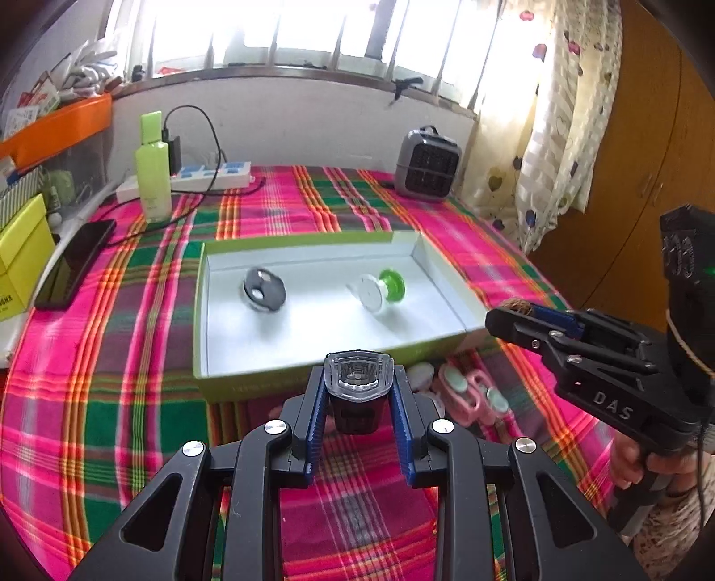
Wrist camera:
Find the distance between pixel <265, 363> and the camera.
19.3 cm
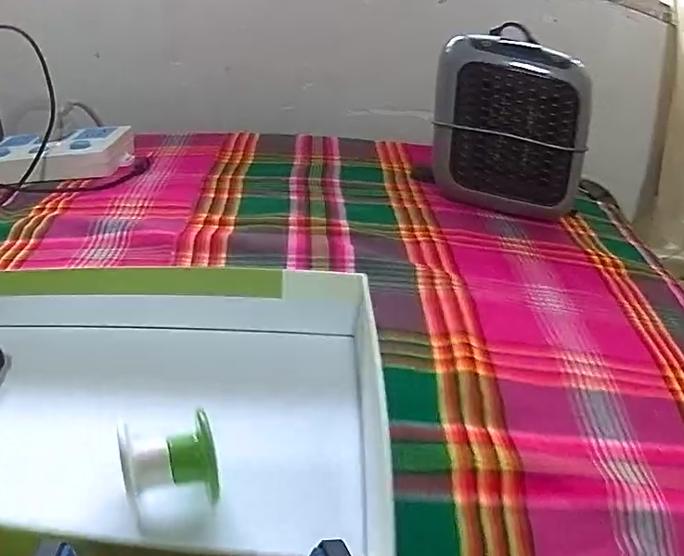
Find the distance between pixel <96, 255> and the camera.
33.2 cm
